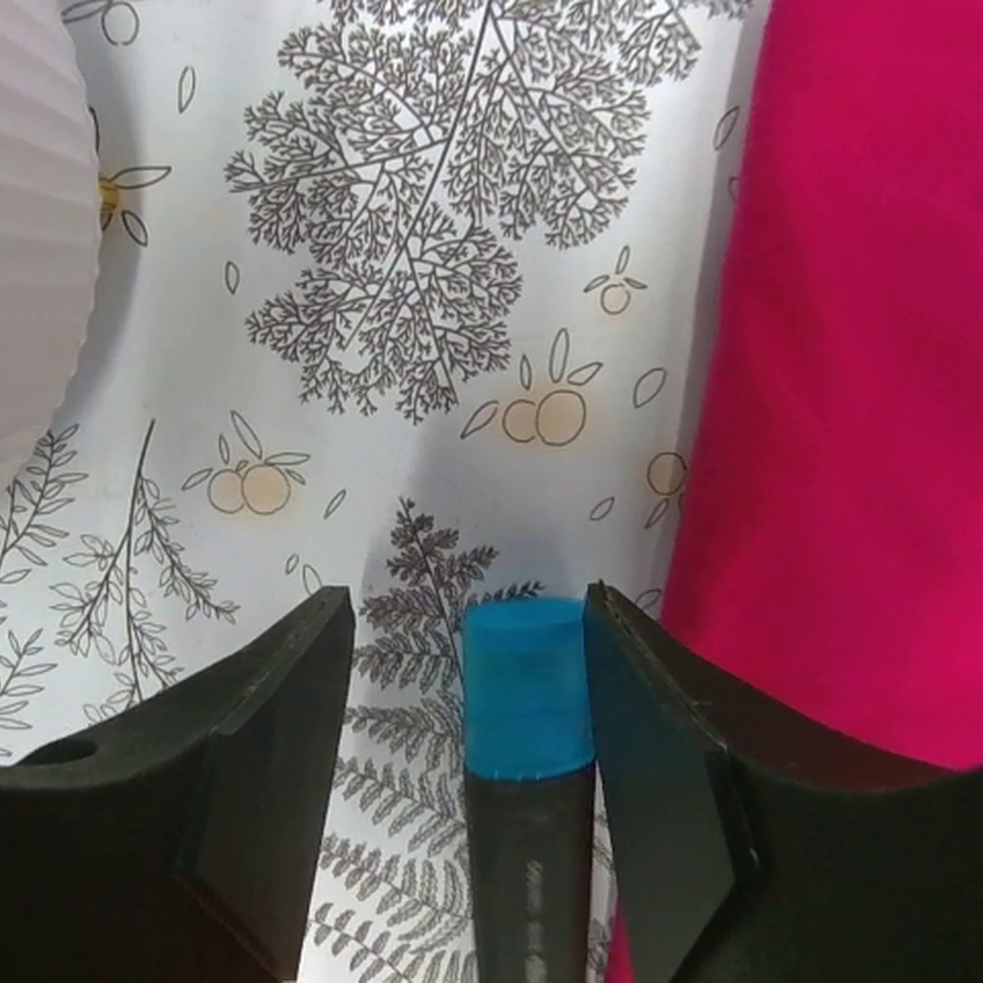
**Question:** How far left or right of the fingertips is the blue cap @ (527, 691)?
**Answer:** right: 1.2 centimeters

